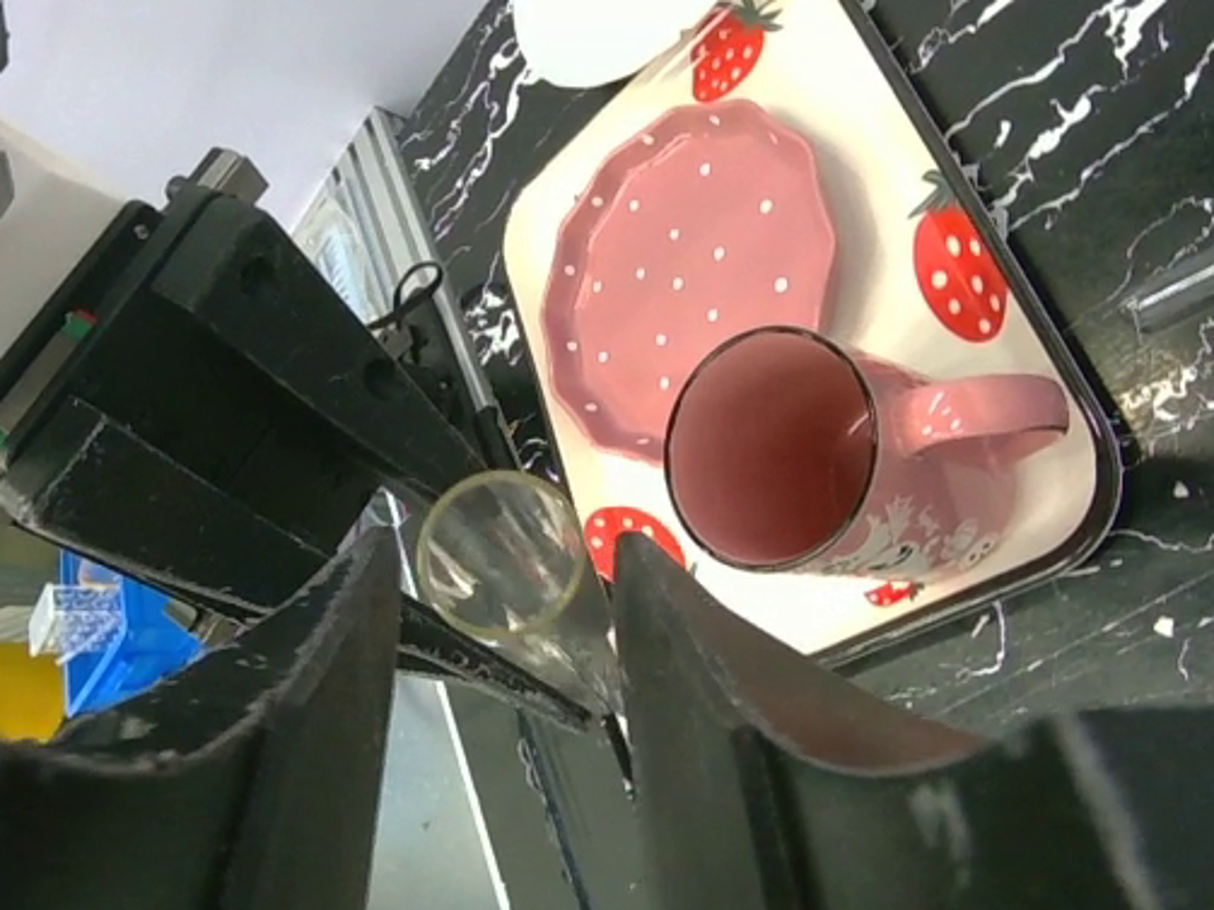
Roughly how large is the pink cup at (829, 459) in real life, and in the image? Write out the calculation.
Real span ≈ 13.4 cm
Edges: (670, 428), (1011, 496)
Apparent span = √((1011 − 670)² + (496 − 428)²) = 348 px
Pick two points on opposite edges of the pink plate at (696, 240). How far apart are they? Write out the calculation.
Real span ≈ 19.4 cm
Edges: (548, 380), (813, 159)
Apparent span = √((813 − 548)² + (380 − 159)²) = 345 px
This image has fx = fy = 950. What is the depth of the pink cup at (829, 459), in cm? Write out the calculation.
Distance from the camera = focal length × real span ÷ apparent span = 950 × 13.4 ÷ 348 = 36.6 cm
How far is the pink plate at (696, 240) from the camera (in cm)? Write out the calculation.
Distance from the camera = focal length × real span ÷ apparent span = 950 × 19.4 ÷ 345 = 53.4 cm
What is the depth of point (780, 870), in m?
0.055
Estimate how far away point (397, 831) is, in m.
0.648
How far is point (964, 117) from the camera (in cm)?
41.9
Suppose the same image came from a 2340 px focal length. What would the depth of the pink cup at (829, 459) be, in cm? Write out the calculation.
Distance from the camera = focal length × real span ÷ apparent span = 2340 × 13.4 ÷ 348 = 90.1 cm
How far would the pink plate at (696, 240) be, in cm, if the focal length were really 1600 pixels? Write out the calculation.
Distance from the camera = focal length × real span ÷ apparent span = 1600 × 19.4 ÷ 345 = 90.0 cm
